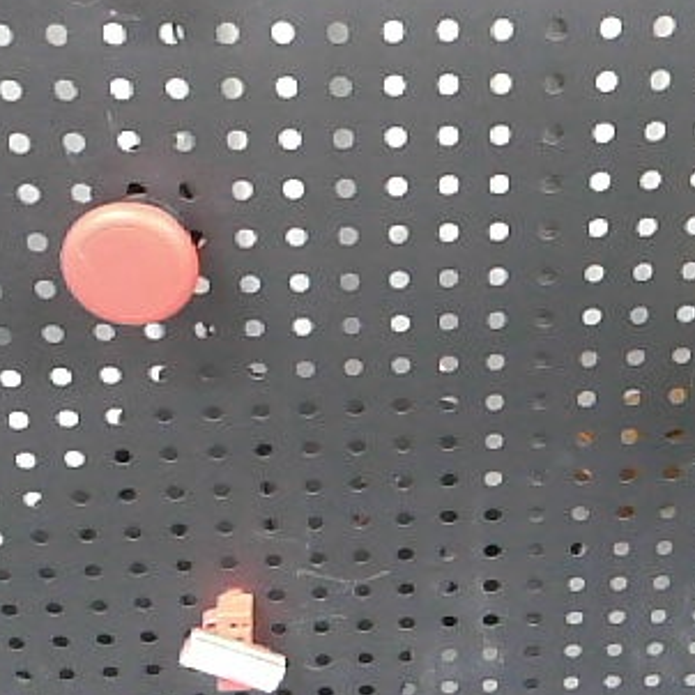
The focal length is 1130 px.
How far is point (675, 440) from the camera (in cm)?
39.5
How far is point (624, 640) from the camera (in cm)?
43.2
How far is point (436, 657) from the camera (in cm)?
43.2
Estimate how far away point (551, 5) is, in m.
0.326
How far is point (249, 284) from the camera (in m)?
0.359
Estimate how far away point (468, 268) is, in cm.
36.3
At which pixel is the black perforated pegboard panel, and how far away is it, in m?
(486, 127), 0.342 m
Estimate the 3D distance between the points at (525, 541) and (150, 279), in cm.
16.8
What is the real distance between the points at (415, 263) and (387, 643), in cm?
15.6
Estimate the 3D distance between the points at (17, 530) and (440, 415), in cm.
15.4
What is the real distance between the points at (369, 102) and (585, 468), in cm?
14.9
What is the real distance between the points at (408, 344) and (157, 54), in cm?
11.9
